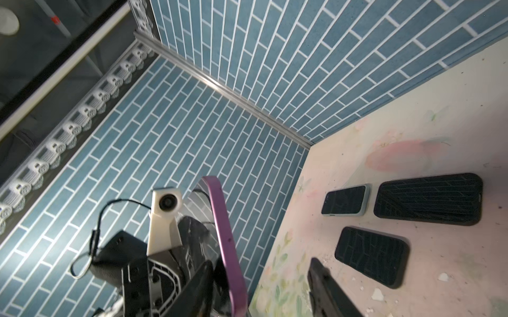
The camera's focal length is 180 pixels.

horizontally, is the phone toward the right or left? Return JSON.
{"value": "right"}

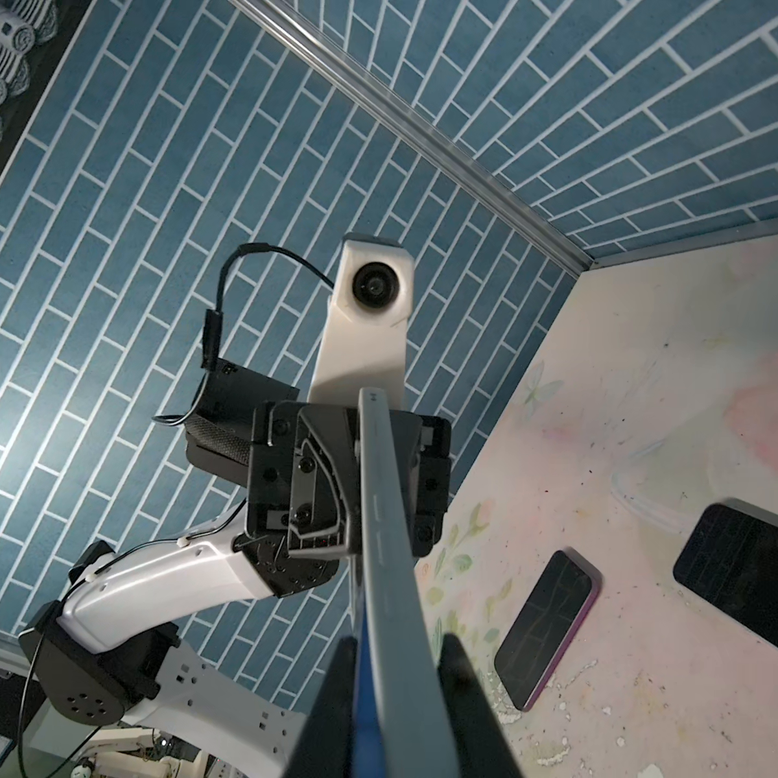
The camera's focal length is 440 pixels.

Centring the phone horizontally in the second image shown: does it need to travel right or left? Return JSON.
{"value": "left"}

